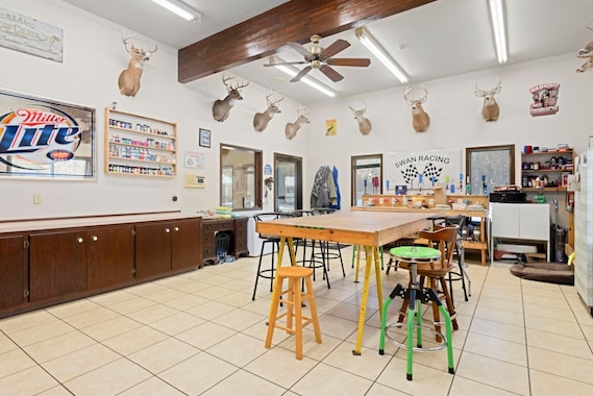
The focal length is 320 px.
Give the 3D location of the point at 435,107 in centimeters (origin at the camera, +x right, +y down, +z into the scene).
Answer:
(301, -197, 703)

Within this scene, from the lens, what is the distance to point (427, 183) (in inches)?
279

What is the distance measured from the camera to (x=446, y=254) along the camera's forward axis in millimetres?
3083

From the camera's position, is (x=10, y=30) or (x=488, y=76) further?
(x=488, y=76)

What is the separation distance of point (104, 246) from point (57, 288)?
0.65 meters

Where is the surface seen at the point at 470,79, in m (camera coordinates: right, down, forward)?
(3.55, -2.43, 6.63)

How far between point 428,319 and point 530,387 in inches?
44.0

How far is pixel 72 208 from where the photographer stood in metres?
4.01

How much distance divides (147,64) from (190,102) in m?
0.95

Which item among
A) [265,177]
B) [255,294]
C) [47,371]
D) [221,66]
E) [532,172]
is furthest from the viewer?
[265,177]

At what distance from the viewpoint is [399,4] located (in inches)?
130

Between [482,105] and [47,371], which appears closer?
[47,371]

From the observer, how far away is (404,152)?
7392 mm

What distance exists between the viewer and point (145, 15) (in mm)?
4269

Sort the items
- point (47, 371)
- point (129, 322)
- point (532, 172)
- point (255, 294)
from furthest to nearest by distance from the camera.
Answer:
1. point (532, 172)
2. point (255, 294)
3. point (129, 322)
4. point (47, 371)

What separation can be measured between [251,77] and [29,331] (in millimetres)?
5661

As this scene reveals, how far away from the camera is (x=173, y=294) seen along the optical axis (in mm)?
3920

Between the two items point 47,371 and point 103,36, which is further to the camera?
point 103,36

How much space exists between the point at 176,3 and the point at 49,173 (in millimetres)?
2671

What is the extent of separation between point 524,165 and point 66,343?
24.1 feet

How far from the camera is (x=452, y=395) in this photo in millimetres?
2033

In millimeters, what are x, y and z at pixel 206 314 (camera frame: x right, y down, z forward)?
(-950, 1224, 3282)

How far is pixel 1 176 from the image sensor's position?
340cm
